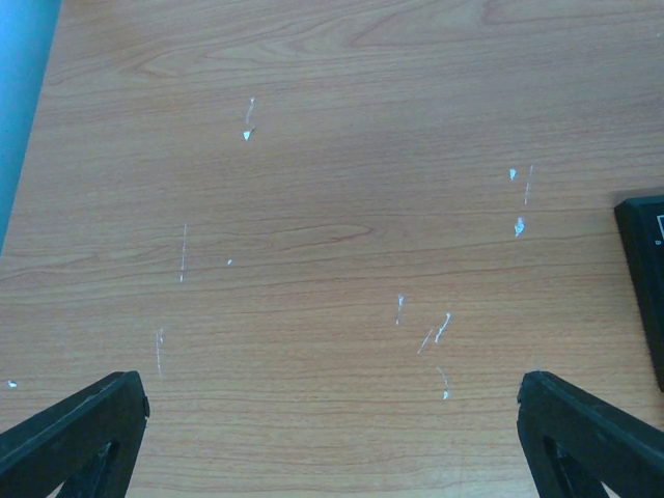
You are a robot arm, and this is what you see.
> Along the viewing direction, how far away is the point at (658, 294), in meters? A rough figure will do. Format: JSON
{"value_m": 0.23}
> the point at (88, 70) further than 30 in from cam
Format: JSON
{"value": false}
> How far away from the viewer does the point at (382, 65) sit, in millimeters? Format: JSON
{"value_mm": 326}
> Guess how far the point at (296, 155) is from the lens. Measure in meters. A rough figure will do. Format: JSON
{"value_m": 0.32}
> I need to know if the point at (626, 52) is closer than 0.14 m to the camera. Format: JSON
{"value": false}
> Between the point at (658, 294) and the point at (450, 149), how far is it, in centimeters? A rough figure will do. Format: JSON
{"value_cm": 15}
